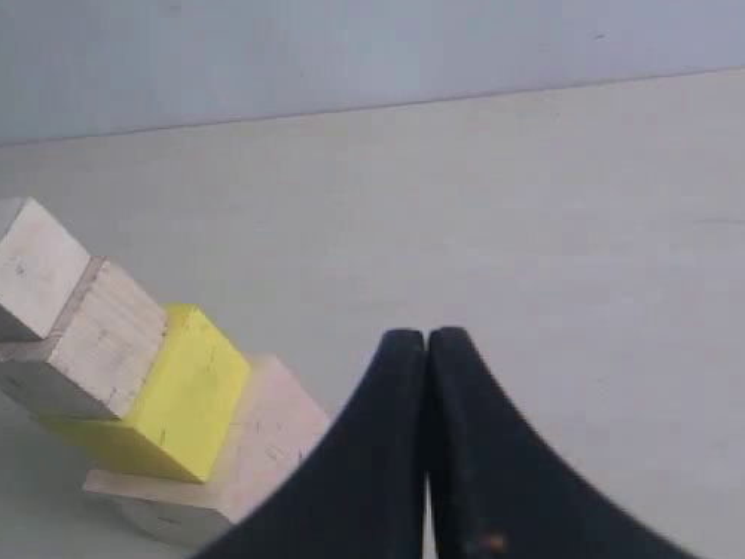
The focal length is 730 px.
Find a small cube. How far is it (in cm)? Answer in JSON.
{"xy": [14, 266], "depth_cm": 26.9}
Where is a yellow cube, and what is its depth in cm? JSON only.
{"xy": [173, 431], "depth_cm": 32.1}
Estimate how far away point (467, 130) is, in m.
0.58
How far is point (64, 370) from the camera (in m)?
0.28
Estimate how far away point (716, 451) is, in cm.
35.8
